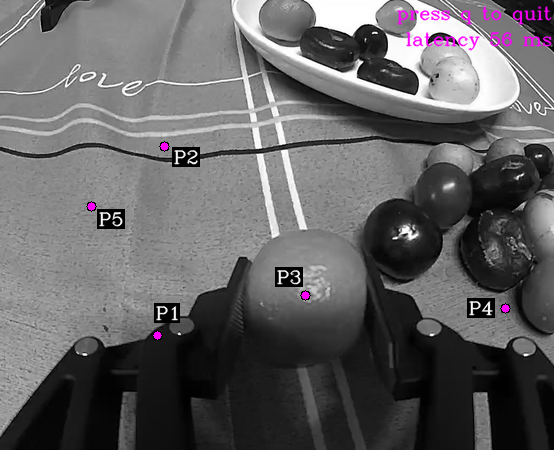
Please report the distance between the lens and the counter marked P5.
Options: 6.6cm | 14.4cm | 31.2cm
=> 14.4cm
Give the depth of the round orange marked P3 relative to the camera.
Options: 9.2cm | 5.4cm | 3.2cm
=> 9.2cm
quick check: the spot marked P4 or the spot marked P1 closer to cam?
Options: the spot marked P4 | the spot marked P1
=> the spot marked P1
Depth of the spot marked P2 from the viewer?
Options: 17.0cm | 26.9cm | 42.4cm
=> 17.0cm
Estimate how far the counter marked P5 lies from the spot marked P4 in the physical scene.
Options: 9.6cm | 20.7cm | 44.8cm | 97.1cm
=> 20.7cm
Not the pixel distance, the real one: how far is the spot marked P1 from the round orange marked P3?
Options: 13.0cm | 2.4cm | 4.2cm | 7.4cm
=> 4.2cm
